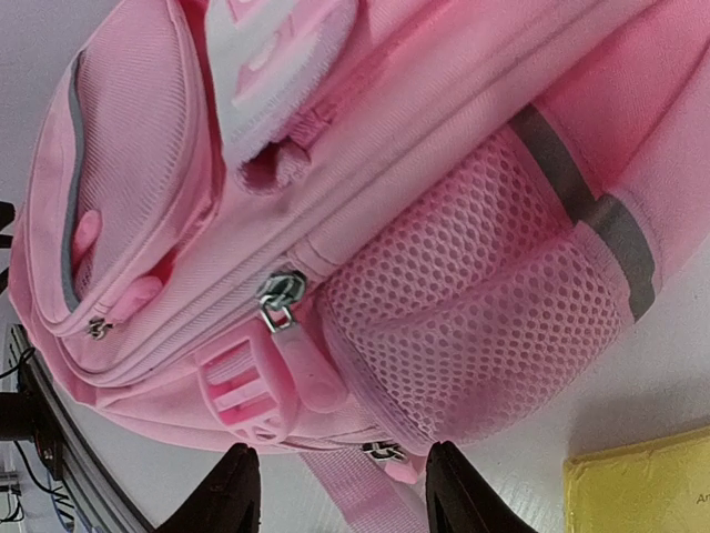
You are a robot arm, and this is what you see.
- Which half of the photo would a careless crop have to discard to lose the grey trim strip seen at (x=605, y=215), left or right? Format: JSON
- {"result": "right"}
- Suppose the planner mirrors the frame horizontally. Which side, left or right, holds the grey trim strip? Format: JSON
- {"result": "left"}
